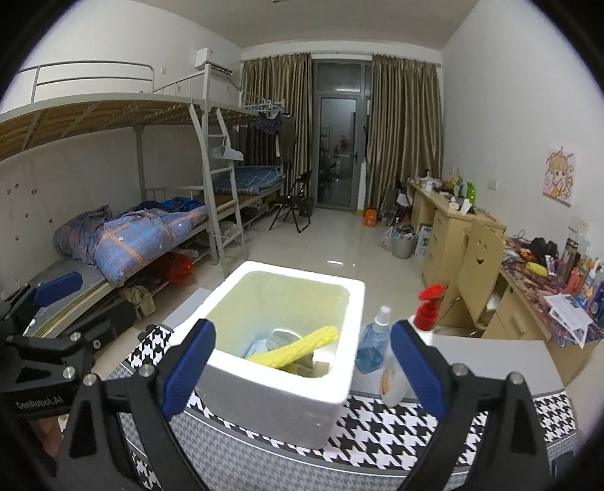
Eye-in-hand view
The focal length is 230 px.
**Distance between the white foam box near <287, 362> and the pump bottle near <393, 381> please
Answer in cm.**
15.0

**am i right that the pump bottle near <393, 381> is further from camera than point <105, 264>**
No

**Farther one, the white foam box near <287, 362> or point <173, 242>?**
point <173, 242>

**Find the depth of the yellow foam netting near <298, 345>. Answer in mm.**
256

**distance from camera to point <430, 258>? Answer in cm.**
182.6

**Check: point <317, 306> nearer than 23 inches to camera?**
Yes

